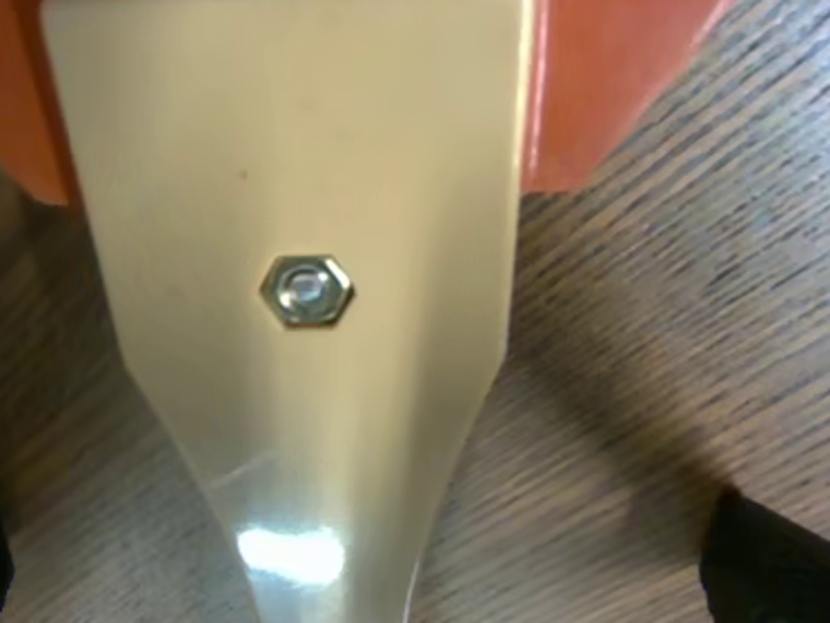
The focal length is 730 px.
Q: What is the distance between the camera and the orange scraper at (277, 58)? I need it in centimetres. Tell me briefly.
A: Somewhere near 5.1cm.
Q: pointing at the orange scraper at (277, 58): required horizontal and vertical move
I need it in centimetres. Tell me briefly.
A: Shift it 0.5cm left and 6.3cm up.
